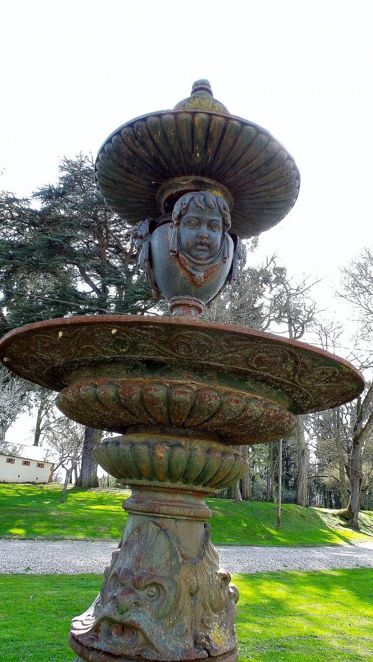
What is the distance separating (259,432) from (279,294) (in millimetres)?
18499

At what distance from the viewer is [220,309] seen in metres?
18.8

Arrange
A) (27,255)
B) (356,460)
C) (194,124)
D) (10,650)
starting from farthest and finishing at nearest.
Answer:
(356,460) > (27,255) > (10,650) > (194,124)

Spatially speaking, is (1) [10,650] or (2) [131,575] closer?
(2) [131,575]

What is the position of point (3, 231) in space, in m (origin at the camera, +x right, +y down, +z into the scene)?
(-7.48, -4.06, 18.64)

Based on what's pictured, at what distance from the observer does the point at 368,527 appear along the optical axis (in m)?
24.0

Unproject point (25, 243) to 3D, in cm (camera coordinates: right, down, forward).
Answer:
(-647, -353, 1827)

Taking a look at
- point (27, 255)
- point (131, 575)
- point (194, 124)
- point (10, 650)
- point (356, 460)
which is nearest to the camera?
point (131, 575)

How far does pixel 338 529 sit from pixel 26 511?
46.4ft

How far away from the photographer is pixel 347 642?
189 inches

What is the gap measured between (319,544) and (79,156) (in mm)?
18430

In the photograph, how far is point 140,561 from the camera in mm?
2330

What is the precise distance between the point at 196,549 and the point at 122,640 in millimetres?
559

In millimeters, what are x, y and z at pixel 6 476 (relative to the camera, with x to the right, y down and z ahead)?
(-12548, 10212, 31828)

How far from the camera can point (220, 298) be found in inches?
754

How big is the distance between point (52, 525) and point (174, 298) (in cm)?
1323

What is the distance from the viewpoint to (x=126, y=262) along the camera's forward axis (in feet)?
66.6

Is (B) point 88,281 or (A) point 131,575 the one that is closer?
(A) point 131,575

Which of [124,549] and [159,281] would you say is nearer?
[124,549]

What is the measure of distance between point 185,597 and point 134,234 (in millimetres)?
2359

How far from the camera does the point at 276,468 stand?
106ft

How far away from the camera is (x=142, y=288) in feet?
53.2

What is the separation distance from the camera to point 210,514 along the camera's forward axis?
8.43ft
